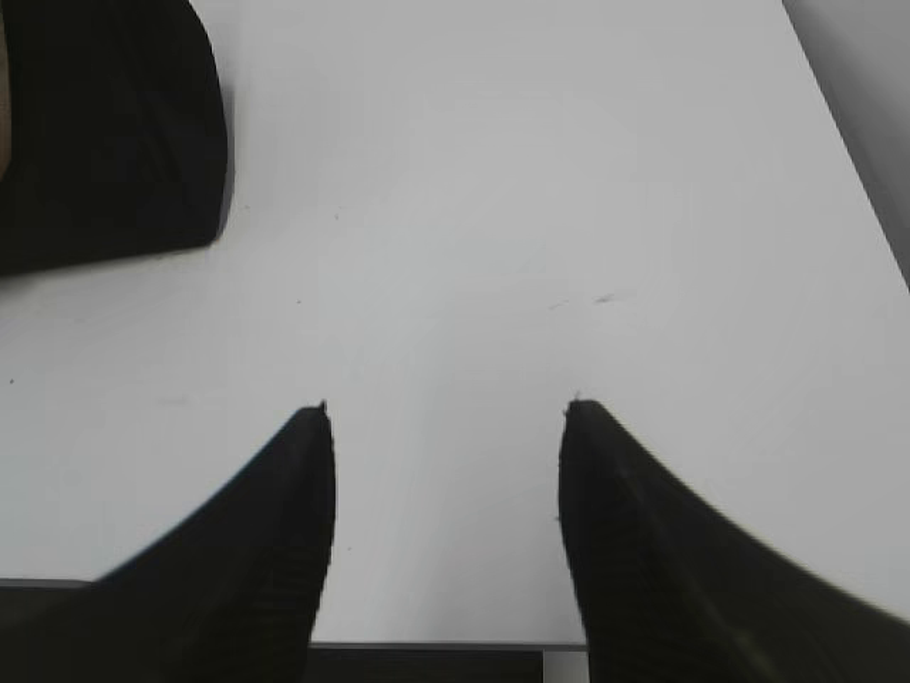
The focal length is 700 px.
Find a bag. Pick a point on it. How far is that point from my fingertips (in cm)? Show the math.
Where the fingertips would meet: at (451, 462), depth: about 12.1 cm
Bag: at (118, 167), depth: about 37.0 cm
Forward = object depth - fingertip depth = 37.0 - 12.1 = 24.9 cm
Right of the fingertips: about -17.7 cm
Down from the fingertips: about -10.4 cm
Total distance = sqrt(forward^2 + right^2 + down^2) = sqrt(24.9^2 + (-17.7)^2 + (-10.4)^2) = 32.3 cm
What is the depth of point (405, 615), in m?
0.313
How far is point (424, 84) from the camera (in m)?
0.505
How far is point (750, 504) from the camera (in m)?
0.340
